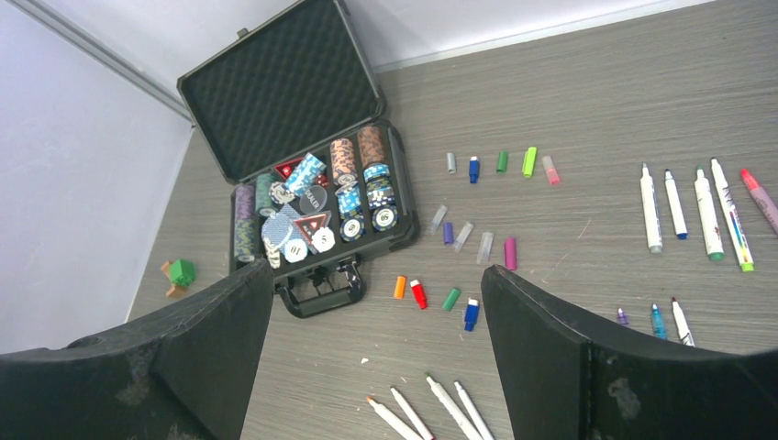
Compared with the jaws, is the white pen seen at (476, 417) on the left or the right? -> Relative to the gripper, the white pen seen at (476, 417) is on the right.
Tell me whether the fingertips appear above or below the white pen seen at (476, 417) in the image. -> The fingertips appear above the white pen seen at (476, 417) in the image.
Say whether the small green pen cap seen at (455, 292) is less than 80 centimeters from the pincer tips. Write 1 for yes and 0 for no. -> 1
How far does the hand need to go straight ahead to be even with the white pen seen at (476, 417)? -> The approach depth from the fingertips to the white pen seen at (476, 417) is about 4.0 centimeters.
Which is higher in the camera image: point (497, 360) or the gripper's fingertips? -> In the camera image, the gripper's fingertips appear higher than point (497, 360).
